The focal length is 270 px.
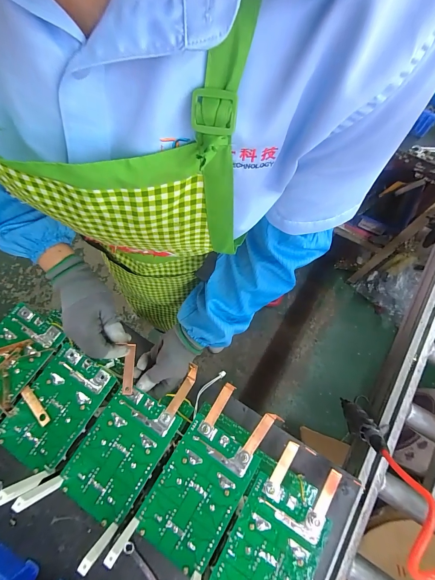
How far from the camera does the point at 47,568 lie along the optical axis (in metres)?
0.454

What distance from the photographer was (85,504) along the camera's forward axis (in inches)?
15.06

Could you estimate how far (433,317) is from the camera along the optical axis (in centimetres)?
61.1

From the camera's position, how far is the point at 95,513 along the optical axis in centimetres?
37.8

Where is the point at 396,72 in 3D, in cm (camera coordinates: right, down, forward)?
(9.5, -11.6, 14.6)

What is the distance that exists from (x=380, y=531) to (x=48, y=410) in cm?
78.4

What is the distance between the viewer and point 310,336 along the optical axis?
51.70 inches

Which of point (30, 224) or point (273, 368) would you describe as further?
point (273, 368)

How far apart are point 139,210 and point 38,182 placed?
7.5 centimetres

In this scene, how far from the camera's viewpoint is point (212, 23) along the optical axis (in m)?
0.128

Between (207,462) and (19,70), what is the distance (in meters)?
0.456

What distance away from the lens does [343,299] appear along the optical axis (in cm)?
137.4

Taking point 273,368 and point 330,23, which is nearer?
point 330,23

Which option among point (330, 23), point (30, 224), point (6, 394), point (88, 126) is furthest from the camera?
point (6, 394)

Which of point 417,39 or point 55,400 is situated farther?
point 55,400

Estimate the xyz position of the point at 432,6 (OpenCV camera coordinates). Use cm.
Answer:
(10.2, -13.4, 13.0)

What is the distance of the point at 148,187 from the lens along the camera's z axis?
19.6 centimetres

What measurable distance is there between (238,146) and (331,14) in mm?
75

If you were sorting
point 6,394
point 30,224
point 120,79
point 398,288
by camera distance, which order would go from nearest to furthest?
point 120,79 < point 30,224 < point 6,394 < point 398,288

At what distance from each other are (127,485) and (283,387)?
3.130 feet

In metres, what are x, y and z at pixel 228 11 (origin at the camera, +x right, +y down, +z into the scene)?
(0.005, -0.127, 0.125)

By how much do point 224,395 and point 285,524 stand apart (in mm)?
183

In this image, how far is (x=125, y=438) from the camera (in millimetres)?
411
